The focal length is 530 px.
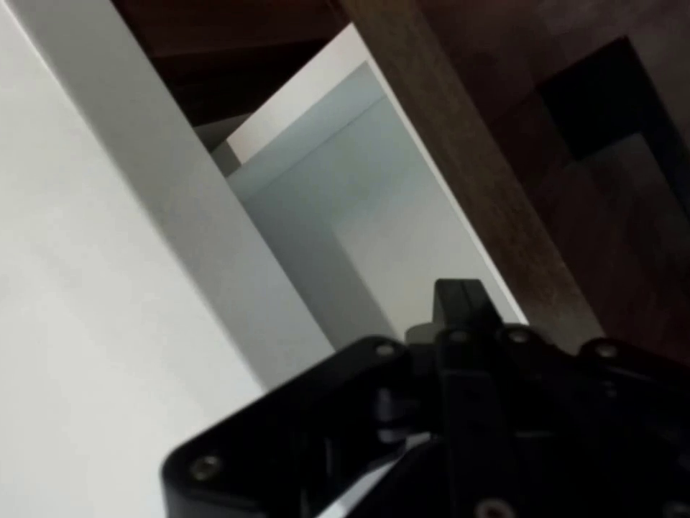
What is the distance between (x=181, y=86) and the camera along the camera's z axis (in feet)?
0.774

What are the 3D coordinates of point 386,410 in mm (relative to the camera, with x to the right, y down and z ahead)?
(10, 35, 121)

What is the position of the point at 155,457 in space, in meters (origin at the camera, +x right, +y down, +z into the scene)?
(-0.076, 0.079, 0.214)

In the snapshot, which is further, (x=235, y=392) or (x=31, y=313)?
(x=31, y=313)

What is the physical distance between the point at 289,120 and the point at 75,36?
0.253ft

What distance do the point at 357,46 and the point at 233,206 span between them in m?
0.073

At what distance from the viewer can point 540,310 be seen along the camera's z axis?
15.8cm

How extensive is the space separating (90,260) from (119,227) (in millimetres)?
22

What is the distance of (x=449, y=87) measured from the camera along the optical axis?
0.146 metres

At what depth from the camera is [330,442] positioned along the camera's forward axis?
0.340 ft

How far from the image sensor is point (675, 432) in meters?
0.103

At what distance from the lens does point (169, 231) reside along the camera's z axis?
17.0cm

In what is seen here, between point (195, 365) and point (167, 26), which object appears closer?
point (195, 365)

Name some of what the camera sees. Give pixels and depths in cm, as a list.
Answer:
- open drawer (387, 215): 30.2 cm
- table (42, 301): 21.1 cm

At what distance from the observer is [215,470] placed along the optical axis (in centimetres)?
8.5

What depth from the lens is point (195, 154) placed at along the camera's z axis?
0.190 m

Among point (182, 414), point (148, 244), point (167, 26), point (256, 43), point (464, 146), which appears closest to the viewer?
point (464, 146)

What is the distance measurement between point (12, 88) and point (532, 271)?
6.76 inches
